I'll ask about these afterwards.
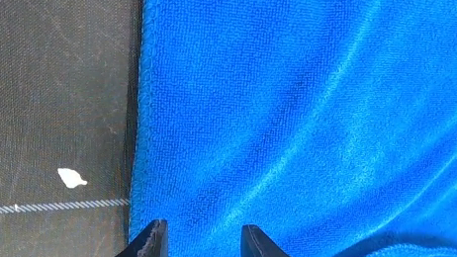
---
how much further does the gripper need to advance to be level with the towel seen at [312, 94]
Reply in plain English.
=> The fingertips would draw level with the towel seen at [312, 94] after a forward move of 2.7 inches.
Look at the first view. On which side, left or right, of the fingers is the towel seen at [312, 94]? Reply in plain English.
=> The side of the gripper that the towel seen at [312, 94] is on is the right.
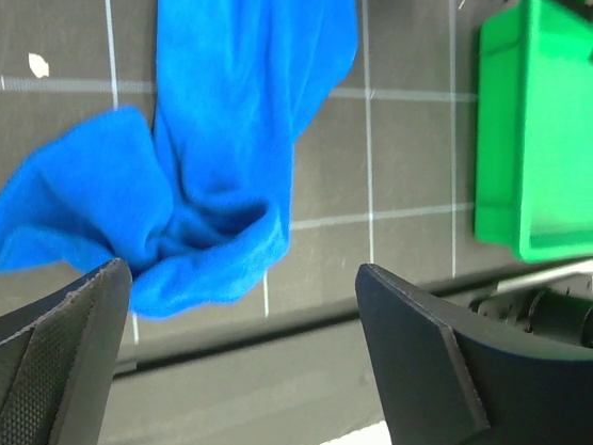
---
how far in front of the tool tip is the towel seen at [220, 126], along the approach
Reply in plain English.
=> The remaining forward travel before the fingers are even with the towel seen at [220, 126] is 6.4 inches.
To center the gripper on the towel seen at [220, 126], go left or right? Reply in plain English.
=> With respect to the fingers, the towel seen at [220, 126] is located on the left.
